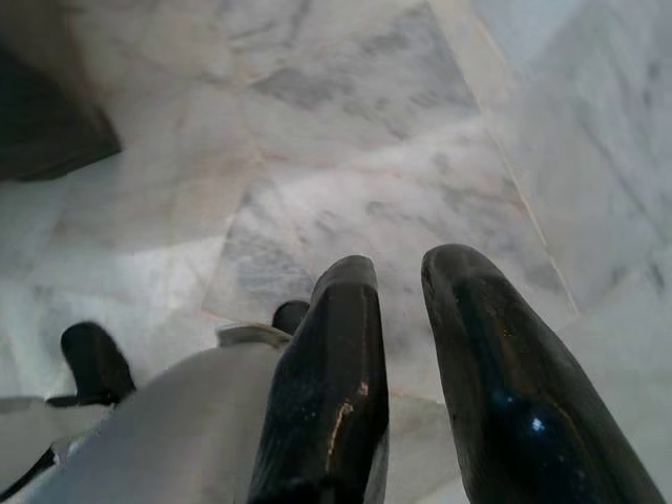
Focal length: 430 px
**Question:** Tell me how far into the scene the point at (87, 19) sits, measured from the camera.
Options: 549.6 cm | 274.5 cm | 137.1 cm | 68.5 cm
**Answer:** 68.5 cm

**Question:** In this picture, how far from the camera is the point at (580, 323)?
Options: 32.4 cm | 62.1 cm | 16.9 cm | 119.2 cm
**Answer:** 62.1 cm

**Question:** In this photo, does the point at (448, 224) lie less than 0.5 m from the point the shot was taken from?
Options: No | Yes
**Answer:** No

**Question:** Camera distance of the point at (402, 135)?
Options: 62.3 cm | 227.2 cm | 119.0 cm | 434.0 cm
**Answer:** 62.3 cm

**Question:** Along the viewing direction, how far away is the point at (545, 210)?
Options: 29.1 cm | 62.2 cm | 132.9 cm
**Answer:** 62.2 cm

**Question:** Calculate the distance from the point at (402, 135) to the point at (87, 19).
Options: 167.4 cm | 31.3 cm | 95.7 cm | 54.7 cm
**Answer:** 54.7 cm

